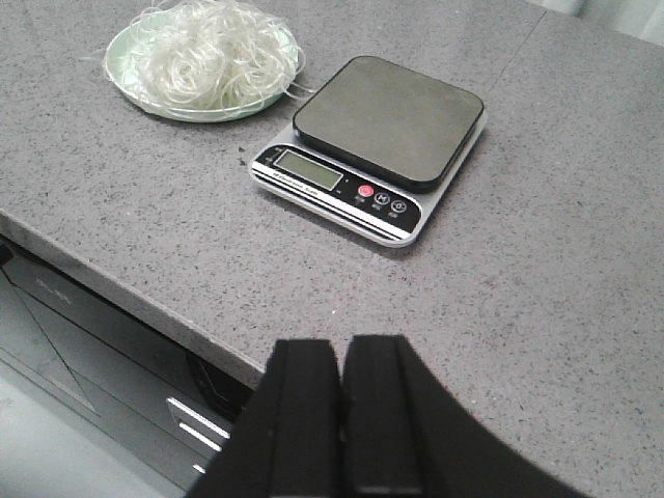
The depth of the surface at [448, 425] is 7.8 cm.
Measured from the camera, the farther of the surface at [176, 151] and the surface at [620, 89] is the surface at [620, 89].
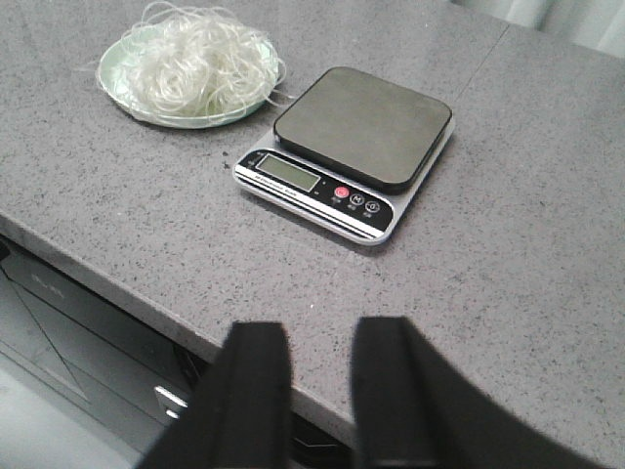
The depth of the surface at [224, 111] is 46.3 cm.
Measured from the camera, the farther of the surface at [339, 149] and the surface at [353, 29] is the surface at [353, 29].
